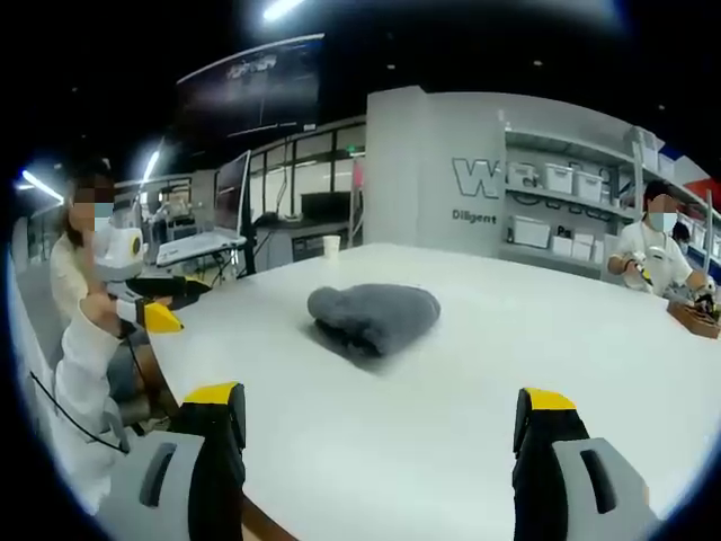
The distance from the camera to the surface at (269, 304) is fifty centimetres.
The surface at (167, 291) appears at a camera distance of twenty-six centimetres.
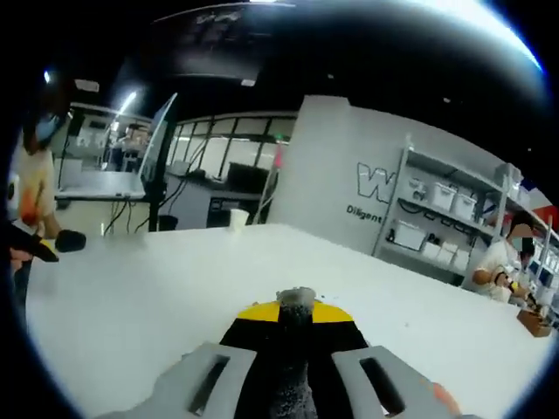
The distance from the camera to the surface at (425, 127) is one hundred ninety-six centimetres.
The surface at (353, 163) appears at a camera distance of two hundred forty-eight centimetres.
